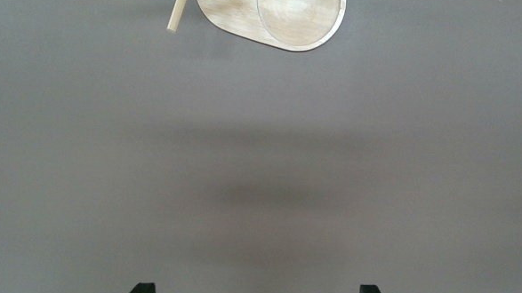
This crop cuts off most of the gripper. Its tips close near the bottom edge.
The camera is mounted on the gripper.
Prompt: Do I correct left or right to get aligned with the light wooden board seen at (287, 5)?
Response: Right.

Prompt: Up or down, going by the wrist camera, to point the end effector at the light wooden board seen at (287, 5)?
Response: Up.

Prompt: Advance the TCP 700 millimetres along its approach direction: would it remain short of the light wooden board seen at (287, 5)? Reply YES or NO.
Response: NO.

